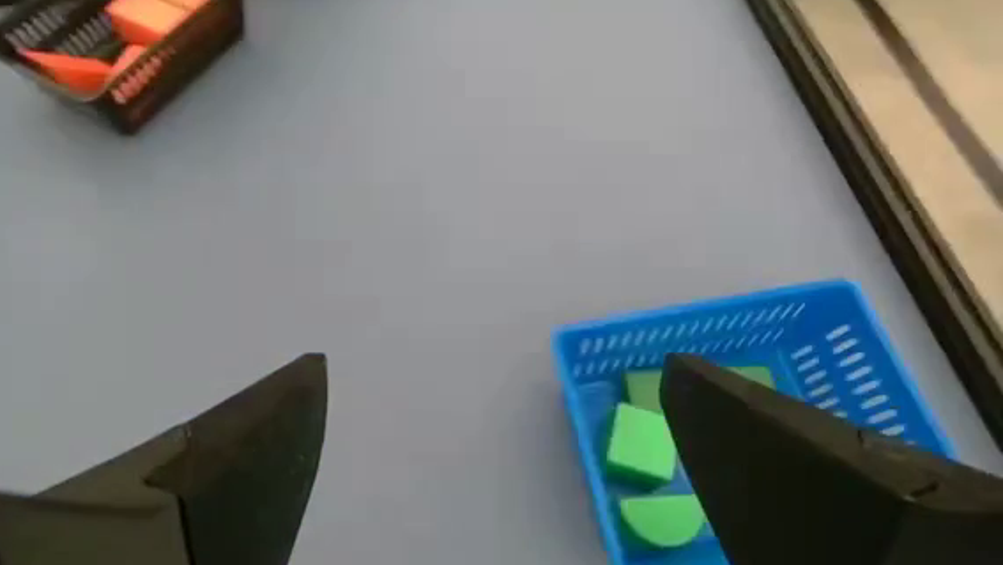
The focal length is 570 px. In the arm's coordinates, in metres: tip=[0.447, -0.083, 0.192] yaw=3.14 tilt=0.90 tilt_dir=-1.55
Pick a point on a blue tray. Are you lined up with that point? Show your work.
Blue tray: at (803, 330)
Where the gripper would land, going straight down: (476, 519)
Error right in the picture ~ 0.169 m
Error up in the picture ~ 0.083 m
Picture right, in the arm's axes = (cos(yaw), sin(yaw)) = (cos(3.14), sin(3.14)) = (-1.000, 0.002)
Picture up, in the arm's axes = (-sin(yaw), cos(yaw)) = (-0.002, -1.000)
Move = error right * picture right + error up * picture up = 0.169 * (-1.000, 0.002) + 0.083 * (-0.002, -1.000) = (-0.169, -0.083) m
New position = tip + move = (0.447, -0.083) + (-0.169, -0.083) = (0.278, -0.166) m
Length of the move = sqrt((-0.169)**2 + (-0.083)**2) = 0.188 m
Lined up (within 0.02 m)? 0.188 >= 0.02, so no
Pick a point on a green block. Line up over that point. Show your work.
Green block: at (643, 450)
Where the gripper would land, going straight down: (476, 519)
Error right in the picture ~ 0.074 m
Error up in the picture ~ 0.023 m
Picture right, in the arm's axes = (cos(yaw), sin(yaw)) = (cos(3.14), sin(3.14)) = (-1.000, 0.002)
Picture up, in the arm's axes = (-sin(yaw), cos(yaw)) = (-0.002, -1.000)
Move = error right * picture right + error up * picture up = 0.074 * (-1.000, 0.002) + 0.023 * (-0.002, -1.000) = (-0.074, -0.023) m
New position = tip + move = (0.447, -0.083) + (-0.074, -0.023) = (0.373, -0.106) m
Length of the move = sqrt((-0.074)**2 + (-0.023)**2) = 0.077 m
Lined up before moving (within 0.02 m)? 0.077 >= 0.02, so no
